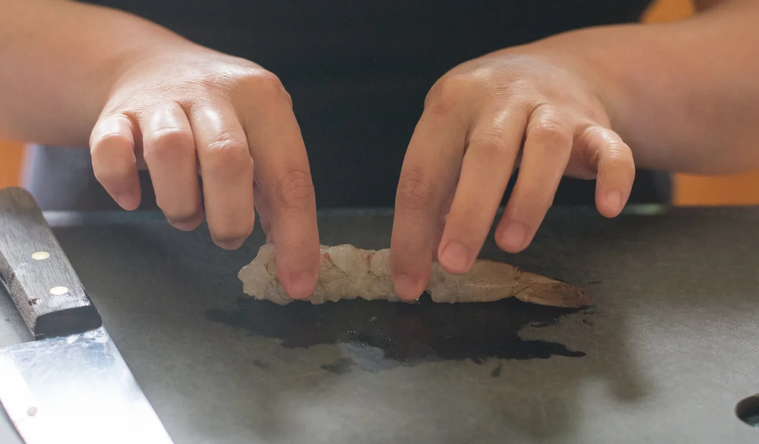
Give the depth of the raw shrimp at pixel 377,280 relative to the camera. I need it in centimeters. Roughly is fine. 42 centimetres, roughly.
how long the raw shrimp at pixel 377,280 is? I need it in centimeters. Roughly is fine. It's about 14 centimetres long.
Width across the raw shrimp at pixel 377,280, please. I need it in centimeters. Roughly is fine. Just about 2 centimetres.
